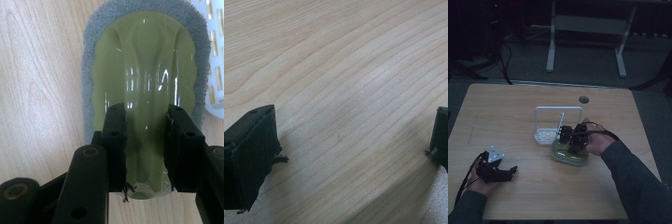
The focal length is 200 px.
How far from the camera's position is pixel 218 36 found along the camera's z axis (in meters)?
0.173

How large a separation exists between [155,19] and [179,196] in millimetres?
190

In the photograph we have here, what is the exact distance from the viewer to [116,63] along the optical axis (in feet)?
0.319

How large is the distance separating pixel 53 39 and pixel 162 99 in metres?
0.123

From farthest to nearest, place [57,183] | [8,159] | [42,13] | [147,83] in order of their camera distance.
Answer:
[8,159] → [42,13] → [147,83] → [57,183]

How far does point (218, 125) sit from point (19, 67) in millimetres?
196

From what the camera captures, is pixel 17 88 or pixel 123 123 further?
pixel 17 88

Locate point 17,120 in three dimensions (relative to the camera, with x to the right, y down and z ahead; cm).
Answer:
(-8.4, 0.8, 18.6)

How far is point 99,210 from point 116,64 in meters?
0.067

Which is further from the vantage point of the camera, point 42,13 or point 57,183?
point 42,13

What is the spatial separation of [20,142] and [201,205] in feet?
0.542

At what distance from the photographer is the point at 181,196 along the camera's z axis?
216 mm

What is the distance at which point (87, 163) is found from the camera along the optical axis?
6.6cm

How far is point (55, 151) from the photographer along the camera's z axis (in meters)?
0.194

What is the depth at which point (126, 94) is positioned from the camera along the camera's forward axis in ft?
0.307

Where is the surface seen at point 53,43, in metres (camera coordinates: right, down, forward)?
(-0.049, -0.058, 0.175)

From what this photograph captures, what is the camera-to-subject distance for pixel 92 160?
0.068m

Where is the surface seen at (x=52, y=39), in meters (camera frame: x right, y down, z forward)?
(-0.050, -0.061, 0.175)

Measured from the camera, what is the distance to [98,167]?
64mm

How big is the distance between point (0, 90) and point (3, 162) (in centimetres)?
6.7

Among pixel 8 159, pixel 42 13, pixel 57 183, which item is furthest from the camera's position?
pixel 8 159

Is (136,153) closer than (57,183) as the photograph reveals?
No

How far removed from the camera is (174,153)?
0.081 meters
